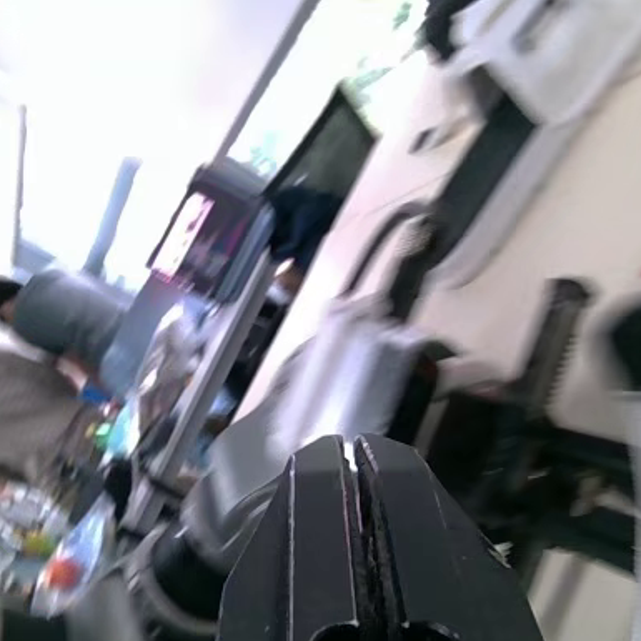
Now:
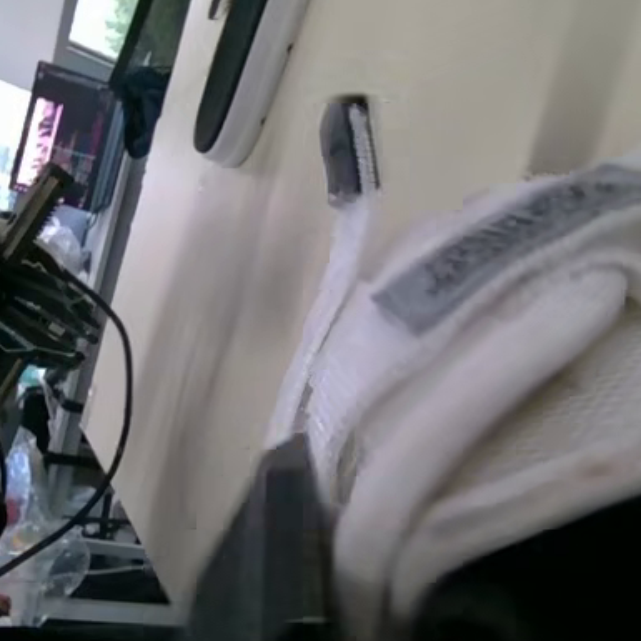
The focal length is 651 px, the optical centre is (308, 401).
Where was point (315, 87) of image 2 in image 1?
[576, 229]
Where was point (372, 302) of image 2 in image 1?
moved
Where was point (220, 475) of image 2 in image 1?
hidden
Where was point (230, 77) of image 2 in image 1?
[471, 206]
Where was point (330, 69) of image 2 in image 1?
[599, 215]
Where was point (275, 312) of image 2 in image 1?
hidden
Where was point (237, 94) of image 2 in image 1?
[478, 222]
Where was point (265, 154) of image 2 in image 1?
[494, 283]
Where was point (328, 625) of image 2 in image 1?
on the gripper
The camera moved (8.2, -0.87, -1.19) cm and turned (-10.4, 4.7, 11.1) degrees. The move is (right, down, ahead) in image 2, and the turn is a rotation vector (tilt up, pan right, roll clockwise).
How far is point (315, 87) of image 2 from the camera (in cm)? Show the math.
In image 1: (576, 229)
Lens distortion: small
With the camera's turn undone = (576, 229) rotated by (10.4, -4.7, -11.1) degrees = (482, 55)
Parallax in x = 482 - 315 = 167 px
Pixels from centre = 482 - 308 = 174 px
Depth = (focal length × move right - pixels from centre × move ahead) / parallax = (651 × 8.2 - 174 × (-1.19)) / 167 = (5338.2 - (-207.06)) / 167 = 5545.26 / 167 = 33.2 cm
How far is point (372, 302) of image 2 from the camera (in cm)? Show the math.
In image 1: it moved, so can't triangulate
Depth ≈ 8.0 cm
